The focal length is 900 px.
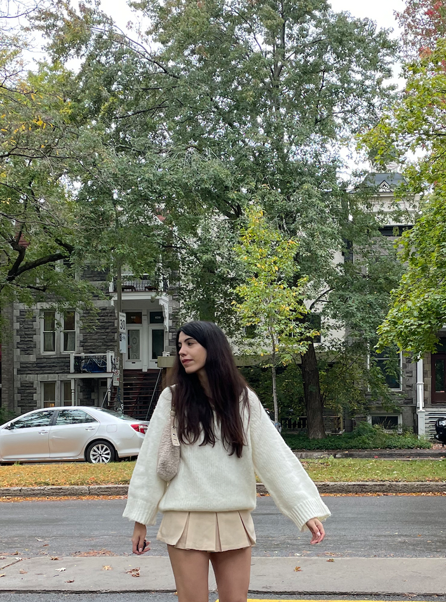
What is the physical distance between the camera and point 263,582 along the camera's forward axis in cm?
749

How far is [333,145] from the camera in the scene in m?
29.6

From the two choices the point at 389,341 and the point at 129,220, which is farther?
the point at 129,220

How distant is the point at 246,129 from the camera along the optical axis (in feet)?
96.0

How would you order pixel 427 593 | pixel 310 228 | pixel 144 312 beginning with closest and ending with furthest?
pixel 427 593 < pixel 310 228 < pixel 144 312

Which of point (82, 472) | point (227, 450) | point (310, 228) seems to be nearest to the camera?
point (227, 450)

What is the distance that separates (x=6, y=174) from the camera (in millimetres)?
26000

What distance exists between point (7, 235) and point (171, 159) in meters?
7.02

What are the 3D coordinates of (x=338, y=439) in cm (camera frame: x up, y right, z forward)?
(-511, 427, 3275)

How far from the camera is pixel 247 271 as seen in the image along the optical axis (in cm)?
2748

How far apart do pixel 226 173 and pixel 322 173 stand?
3262 millimetres

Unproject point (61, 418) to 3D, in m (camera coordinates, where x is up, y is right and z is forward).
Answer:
(-2.85, -3.89, 21.95)

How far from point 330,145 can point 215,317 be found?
6.89m

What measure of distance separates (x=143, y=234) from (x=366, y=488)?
1582 centimetres

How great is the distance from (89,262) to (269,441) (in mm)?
30762

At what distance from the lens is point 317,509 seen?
13.3 ft

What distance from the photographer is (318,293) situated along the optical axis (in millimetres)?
31855

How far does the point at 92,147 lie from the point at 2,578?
19.7m

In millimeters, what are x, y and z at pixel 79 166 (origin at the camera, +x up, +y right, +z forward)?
(3737, -3998, 26386)

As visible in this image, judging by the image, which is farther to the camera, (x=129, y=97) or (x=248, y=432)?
(x=129, y=97)

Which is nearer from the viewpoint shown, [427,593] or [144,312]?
[427,593]

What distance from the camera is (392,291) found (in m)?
19.7

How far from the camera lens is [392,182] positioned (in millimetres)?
33566
